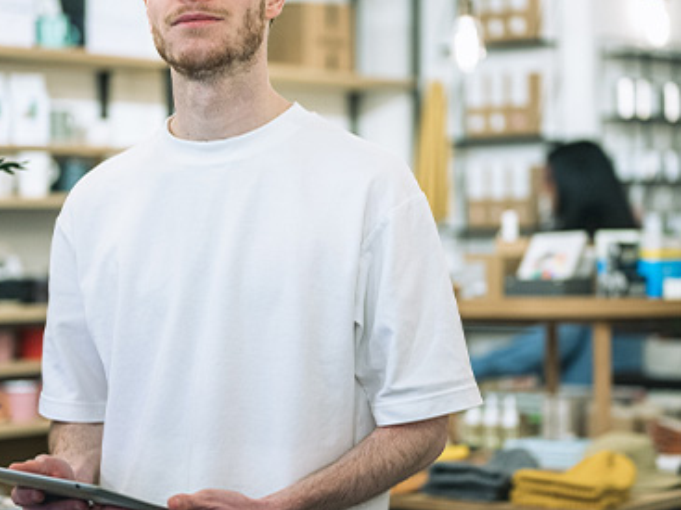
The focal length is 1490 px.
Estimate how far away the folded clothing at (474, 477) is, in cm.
398.6
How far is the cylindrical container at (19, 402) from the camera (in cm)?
644.1
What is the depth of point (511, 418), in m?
5.047
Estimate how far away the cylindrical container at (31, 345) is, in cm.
673.4
